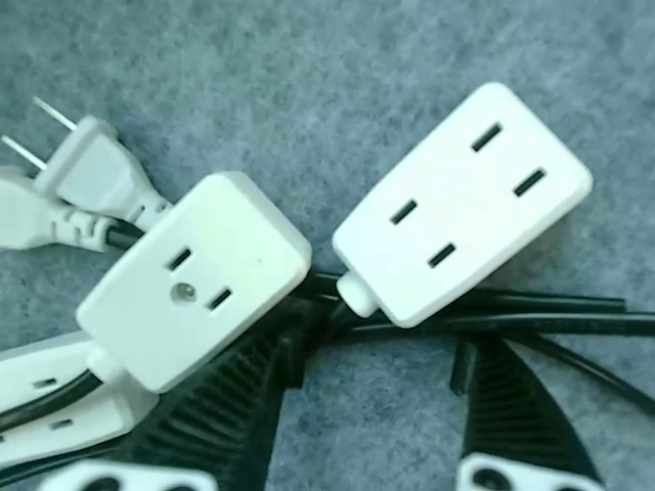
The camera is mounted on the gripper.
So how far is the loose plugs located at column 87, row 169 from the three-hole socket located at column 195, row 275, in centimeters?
Approximately 6.8 cm
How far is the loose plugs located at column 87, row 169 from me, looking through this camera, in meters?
Approximately 0.158 m
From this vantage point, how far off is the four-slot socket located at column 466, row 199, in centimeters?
Approximately 11.1 cm
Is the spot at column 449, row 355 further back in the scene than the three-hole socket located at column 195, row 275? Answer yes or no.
Yes
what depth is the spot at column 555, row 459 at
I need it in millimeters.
Approximately 81 mm
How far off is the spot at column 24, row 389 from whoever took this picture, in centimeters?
Approximately 14.1 cm
